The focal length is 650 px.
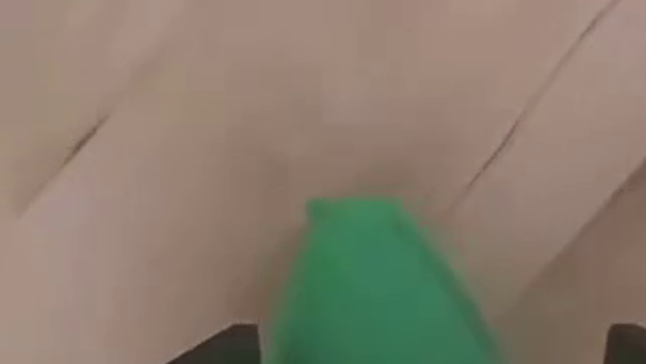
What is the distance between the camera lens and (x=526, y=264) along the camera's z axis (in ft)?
0.478

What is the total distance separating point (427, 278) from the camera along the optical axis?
0.446ft

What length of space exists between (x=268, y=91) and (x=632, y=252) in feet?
0.299

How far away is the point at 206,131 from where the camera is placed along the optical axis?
0.149 m

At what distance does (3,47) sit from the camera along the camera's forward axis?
0.151 m

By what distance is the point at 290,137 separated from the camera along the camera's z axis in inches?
5.83

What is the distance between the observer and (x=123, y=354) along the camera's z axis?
0.147 metres

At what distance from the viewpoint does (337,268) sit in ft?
0.450

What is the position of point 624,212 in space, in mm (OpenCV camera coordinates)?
(70, 7, 145)

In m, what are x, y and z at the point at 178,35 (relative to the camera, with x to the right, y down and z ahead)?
(-0.031, -0.032, 0.150)

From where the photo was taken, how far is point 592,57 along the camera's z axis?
0.147 metres

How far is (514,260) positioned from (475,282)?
1.0 centimetres

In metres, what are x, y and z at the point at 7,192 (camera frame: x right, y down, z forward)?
(-0.069, 0.003, 0.149)

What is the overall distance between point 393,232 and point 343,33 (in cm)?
4.6

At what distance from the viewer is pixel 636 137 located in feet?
0.478

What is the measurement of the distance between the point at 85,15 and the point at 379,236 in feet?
0.264

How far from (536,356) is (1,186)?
0.126 m

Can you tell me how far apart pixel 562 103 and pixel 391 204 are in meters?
0.045
